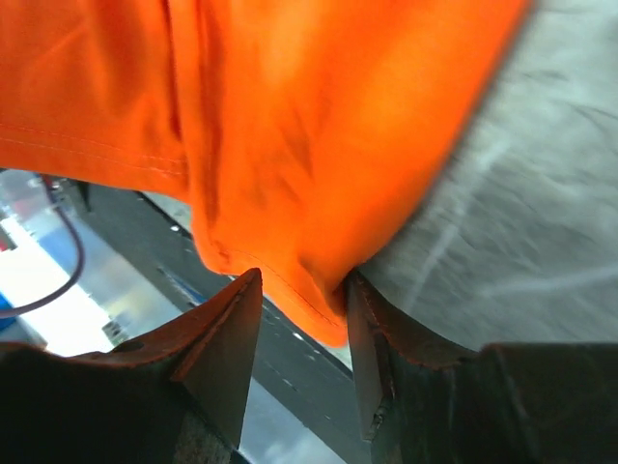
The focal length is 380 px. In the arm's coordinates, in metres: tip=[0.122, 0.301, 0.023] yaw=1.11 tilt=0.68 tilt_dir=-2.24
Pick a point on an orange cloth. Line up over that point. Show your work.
Orange cloth: at (303, 121)
Going straight down, the gripper lands at: (303, 276)
Error right in the picture: about -0.003 m
Error up in the picture: about 0.062 m
Picture right, in the arm's axes = (cos(yaw), sin(yaw)) = (cos(1.11), sin(1.11)) = (0.445, 0.896)
Picture up, in the arm's axes = (-sin(yaw), cos(yaw)) = (-0.896, 0.445)
Move = error right * picture right + error up * picture up = -0.003 * (0.445, 0.896) + 0.062 * (-0.896, 0.445) = (-0.057, 0.025) m
New position = tip + move = (0.122, 0.301) + (-0.057, 0.025) = (0.065, 0.326) m
Length of the move = sqrt((-0.057)^2 + 0.025^2) = 0.062 m
Lined up before moving (within 0.02 m)? 0.062 >= 0.02, so no
